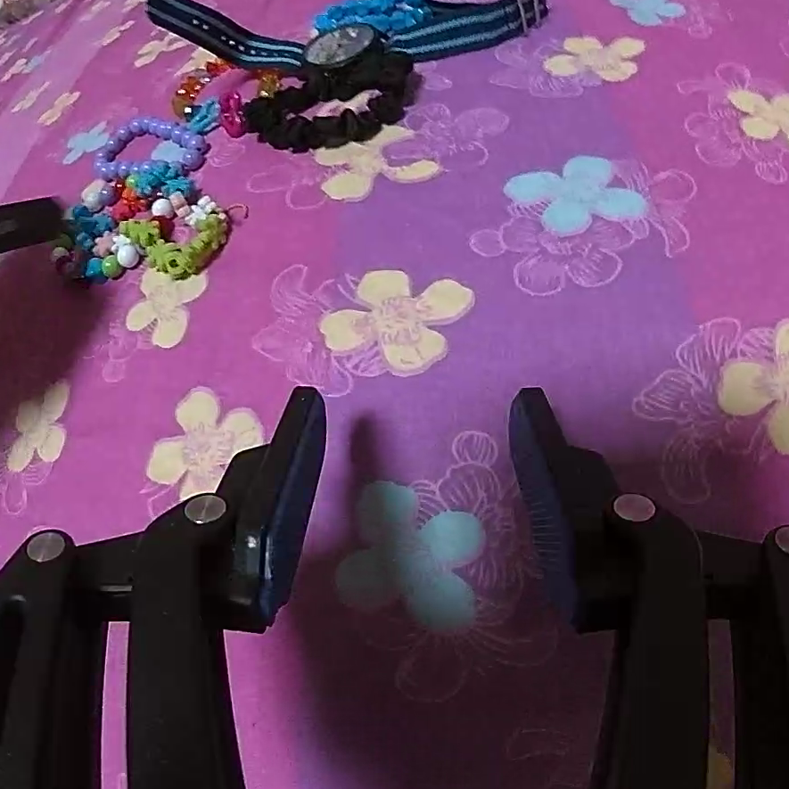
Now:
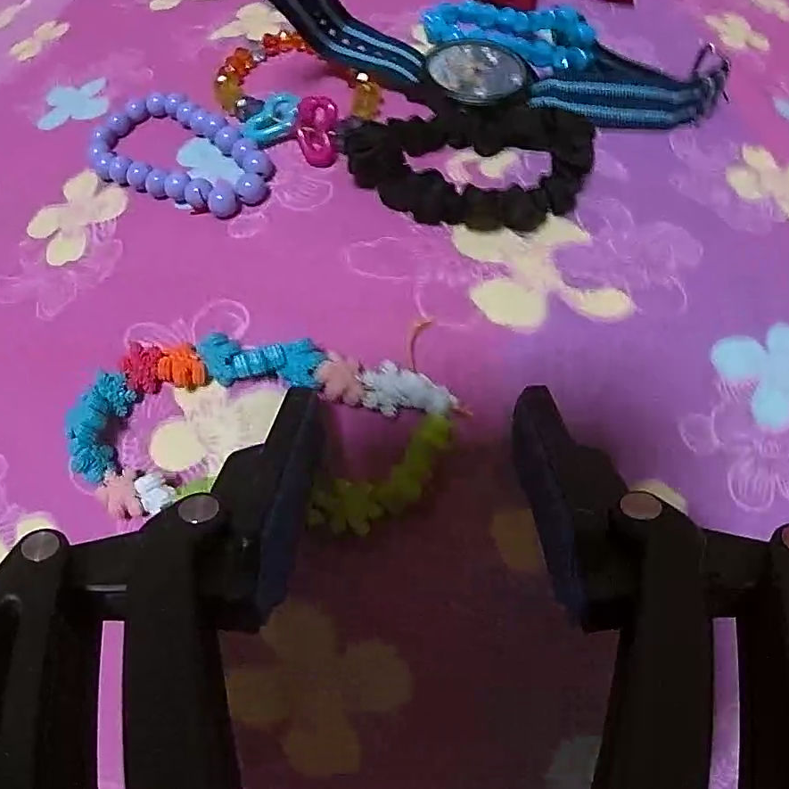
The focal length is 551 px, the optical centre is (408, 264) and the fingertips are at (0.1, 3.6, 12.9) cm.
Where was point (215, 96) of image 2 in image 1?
[172, 111]
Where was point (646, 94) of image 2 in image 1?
[465, 22]
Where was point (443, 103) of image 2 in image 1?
[316, 74]
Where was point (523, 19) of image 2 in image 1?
out of view
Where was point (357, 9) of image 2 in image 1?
[264, 28]
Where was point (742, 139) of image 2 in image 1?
[566, 34]
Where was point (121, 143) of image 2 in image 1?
[117, 157]
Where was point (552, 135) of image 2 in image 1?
[382, 71]
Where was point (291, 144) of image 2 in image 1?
[220, 128]
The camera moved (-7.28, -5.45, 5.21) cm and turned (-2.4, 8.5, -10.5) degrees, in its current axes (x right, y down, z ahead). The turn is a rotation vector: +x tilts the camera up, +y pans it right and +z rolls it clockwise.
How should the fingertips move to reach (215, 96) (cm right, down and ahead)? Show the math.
Same point in image 1: (172, 111)
Lens distortion: too large to triangulate
Depth by eye ≈ 19.5 cm
Right of the camera ≈ -7.4 cm
Down from the camera ≈ -6.4 cm
From the fingertips = (right, down, depth) - fingertips = (-7.4, -6.4, 19.5) - (0.1, 3.6, 12.9) = (-7.5, -10.0, 6.6) cm
Between the fingers? no
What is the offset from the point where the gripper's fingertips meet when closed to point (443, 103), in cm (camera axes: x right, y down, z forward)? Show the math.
Same point in image 1: (316, 74)
Lens distortion: small
With the camera's turn undone = (316, 74) rotated by (2.4, -8.5, 10.5) degrees = (268, 19)
Disparity in x = 268 - 443 = -175 px
Pixels from centre = 268 - 408 = -140 px
Depth = (focal length * move right - pixels from centre * move ahead) / disparity = (551 * (-7.28) - (-140) * 5.21) / (-175) = (-4011.28 - (-729.4)) / (-175) = -3281.88 / (-175) = 18.8 cm
Right of the camera = (x - centre x) * depth / focal length = (443 - 408) * 18.8 / 551 = 1.2 cm
Down from the camera = (y - centre y) * depth / focal length = (103 - 264) * 18.8 / 551 = -5.5 cm
From the fingertips = (right, down, depth) - fingertips = (1.2, -5.5, 18.8) - (0.1, 3.6, 12.9) = (1.1, -9.1, 5.9) cm
Between the fingers? no
